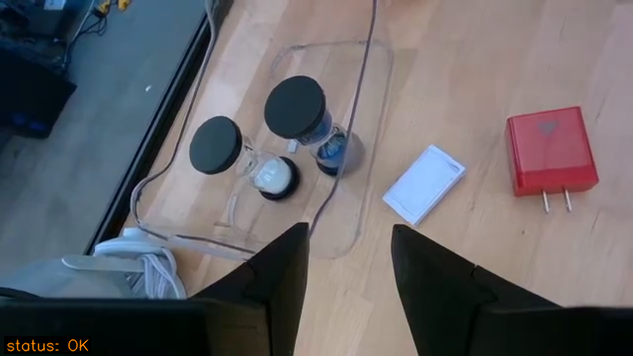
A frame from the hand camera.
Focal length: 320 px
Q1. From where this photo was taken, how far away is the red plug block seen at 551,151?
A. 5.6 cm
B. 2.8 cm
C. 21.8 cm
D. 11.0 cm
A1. C

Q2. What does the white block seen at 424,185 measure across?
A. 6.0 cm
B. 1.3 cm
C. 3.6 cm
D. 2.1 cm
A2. C

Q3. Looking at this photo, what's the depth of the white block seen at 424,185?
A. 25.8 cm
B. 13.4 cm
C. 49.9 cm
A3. A

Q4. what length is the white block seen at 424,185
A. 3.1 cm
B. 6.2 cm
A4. B

